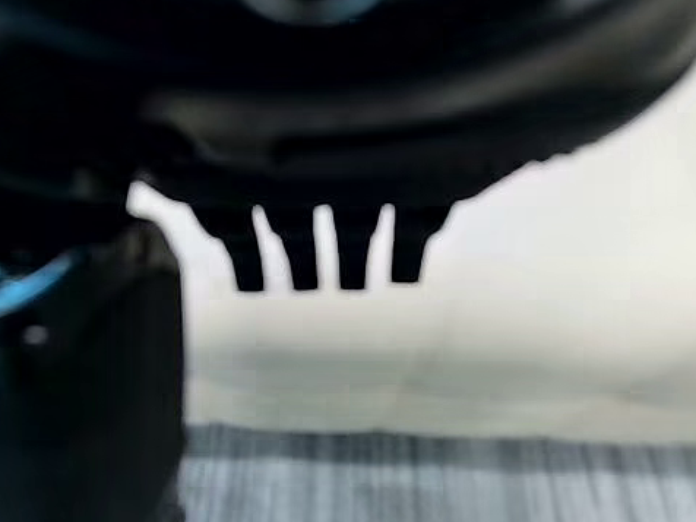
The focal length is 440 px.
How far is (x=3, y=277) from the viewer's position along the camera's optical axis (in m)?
0.071

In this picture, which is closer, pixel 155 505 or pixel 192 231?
pixel 155 505

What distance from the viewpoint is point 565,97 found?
0.208 ft

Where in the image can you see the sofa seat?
(584, 293)

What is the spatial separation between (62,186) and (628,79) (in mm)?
86

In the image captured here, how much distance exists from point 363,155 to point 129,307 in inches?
2.18

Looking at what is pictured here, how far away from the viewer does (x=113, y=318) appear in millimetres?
84

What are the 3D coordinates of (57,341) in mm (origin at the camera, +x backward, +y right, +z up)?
(-75, -50, -14)

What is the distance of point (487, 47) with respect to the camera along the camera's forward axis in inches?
2.18

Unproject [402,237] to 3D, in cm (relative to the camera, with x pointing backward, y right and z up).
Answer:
(-10.6, 1.3, 0.5)

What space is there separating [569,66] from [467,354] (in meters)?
0.264

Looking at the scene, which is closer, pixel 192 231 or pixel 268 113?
pixel 268 113

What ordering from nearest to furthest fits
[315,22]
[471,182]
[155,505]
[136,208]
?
[315,22]
[471,182]
[155,505]
[136,208]

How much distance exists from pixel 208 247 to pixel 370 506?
453 mm

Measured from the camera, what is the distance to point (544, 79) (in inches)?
2.36

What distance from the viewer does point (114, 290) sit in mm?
83

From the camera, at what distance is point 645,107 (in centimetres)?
7.3

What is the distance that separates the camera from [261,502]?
554 mm
